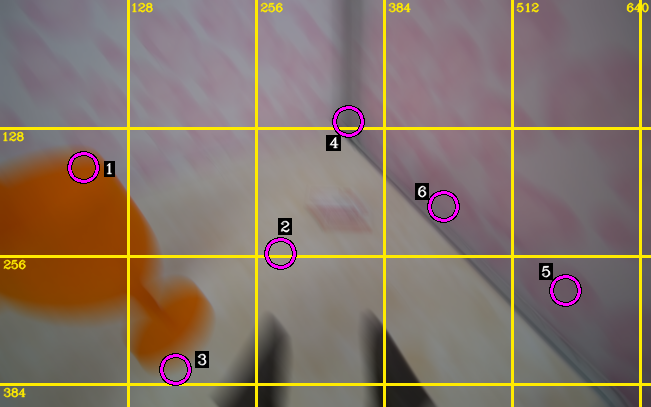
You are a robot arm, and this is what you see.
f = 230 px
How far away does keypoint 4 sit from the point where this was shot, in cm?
52.5
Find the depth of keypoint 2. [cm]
29.3
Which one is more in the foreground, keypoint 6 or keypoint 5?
keypoint 5
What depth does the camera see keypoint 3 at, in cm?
21.3
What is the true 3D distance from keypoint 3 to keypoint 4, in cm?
49.0
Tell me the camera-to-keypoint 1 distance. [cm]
15.9
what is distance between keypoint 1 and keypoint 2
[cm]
19.4
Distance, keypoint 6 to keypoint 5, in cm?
16.2
